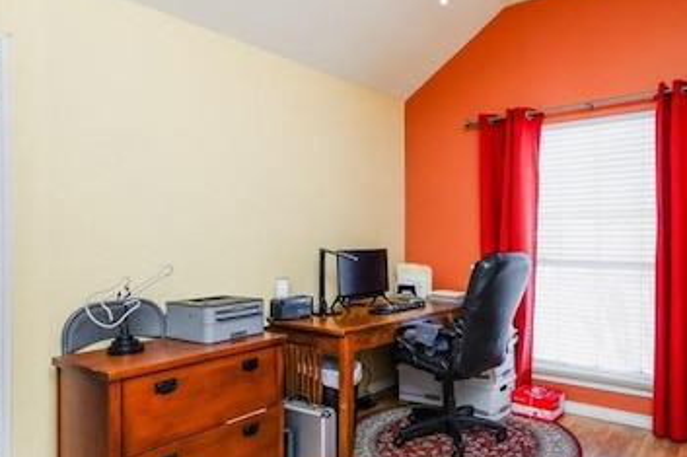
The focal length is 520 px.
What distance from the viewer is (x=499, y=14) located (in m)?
3.63

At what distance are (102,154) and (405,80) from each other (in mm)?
2211

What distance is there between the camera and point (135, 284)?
2611 mm

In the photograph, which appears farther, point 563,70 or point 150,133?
point 563,70

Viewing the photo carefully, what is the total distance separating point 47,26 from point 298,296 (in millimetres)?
1737

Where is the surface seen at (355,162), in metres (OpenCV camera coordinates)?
(0.12, -0.46, 3.74)

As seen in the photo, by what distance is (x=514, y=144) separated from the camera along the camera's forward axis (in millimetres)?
3378

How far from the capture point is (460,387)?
318cm

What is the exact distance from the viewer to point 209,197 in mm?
2907

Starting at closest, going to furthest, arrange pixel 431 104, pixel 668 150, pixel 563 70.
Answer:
pixel 668 150
pixel 563 70
pixel 431 104

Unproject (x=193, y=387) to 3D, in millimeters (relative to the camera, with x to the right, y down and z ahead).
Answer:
(-578, 650, 2217)

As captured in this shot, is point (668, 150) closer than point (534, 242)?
Yes

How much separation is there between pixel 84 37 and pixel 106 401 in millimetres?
1543

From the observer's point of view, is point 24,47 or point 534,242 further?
point 534,242

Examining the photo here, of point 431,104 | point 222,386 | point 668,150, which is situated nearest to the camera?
point 222,386

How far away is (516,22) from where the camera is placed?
3.53 m

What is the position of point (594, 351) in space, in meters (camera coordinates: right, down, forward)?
(1.64, 0.79, 3.13)

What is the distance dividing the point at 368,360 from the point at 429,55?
7.34 feet

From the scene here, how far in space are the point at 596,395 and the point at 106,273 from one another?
9.37 feet

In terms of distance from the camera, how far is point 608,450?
8.62 ft

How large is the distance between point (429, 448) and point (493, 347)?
658 mm

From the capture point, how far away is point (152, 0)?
266 centimetres

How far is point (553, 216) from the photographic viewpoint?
3334 mm
